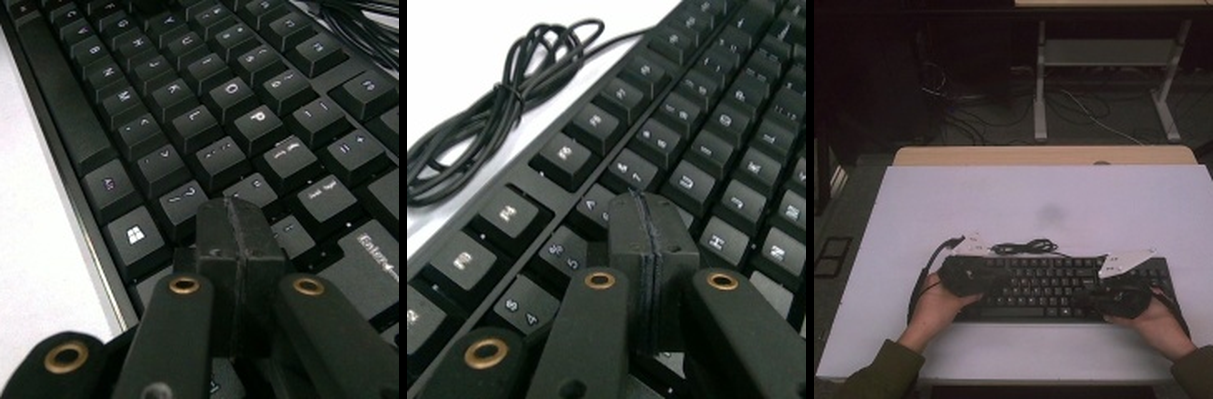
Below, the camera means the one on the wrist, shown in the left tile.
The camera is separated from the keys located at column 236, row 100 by 0.138 m.
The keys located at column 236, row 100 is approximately 0.017 m in width.
